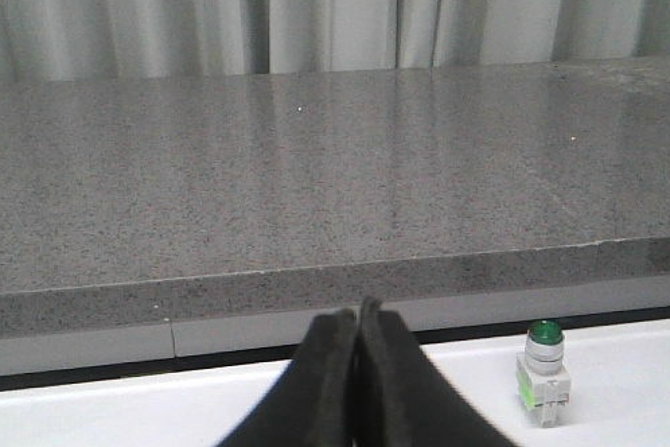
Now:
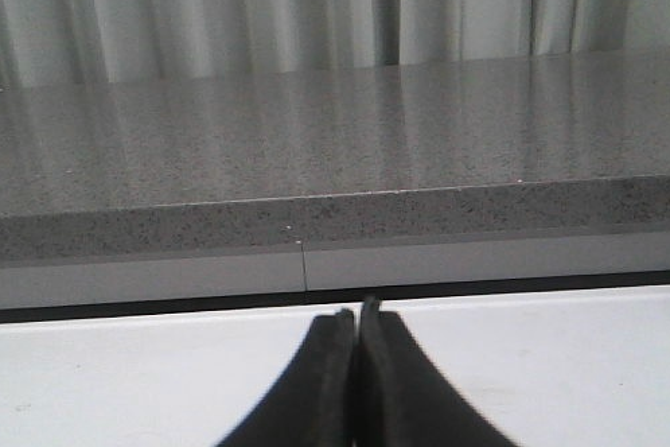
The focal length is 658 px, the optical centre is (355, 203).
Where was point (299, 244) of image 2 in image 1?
[167, 320]
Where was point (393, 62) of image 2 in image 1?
[264, 69]
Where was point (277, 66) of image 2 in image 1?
[144, 67]
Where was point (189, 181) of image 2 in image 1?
[51, 253]
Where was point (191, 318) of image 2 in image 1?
[59, 395]
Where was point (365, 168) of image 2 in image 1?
[232, 237]
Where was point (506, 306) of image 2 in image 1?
hidden
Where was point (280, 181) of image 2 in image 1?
[147, 254]
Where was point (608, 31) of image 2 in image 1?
[468, 44]
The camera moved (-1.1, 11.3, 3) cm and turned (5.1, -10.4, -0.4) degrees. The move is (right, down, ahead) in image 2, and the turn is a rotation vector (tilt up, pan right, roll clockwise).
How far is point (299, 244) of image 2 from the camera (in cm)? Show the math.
Same point in image 1: (167, 320)
Lens distortion: small
Without the rotation = (167, 320) rotated by (-5.1, 10.4, 0.4) degrees = (288, 376)
Disparity in y = 376 − 244 = 132 px
Pixels from centre = 376 − 203 = 173 px
Depth = (focal length × move down − pixels from centre × move ahead) / disparity = (658 × 11.3 − 173 × 3) / 132 = (7435.4 − 519) / 132 = 6916.4 / 132 = 52.4 cm
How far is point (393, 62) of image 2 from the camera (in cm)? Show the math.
Same point in image 1: (264, 69)
Lens distortion: small
Without the rotation = (264, 69) rotated by (-5.1, 10.4, 0.4) degrees = (385, 130)
Disparity in y = 130 − 62 = 68 px
Pixels from centre = 130 − 203 = -73 px
Depth = (focal length × move down − pixels from centre × move ahead) / disparity = (658 × 11.3 − (-73) × 3) / 68 = (7435.4 − (-219)) / 68 = 7654.4 / 68 = 112.6 cm
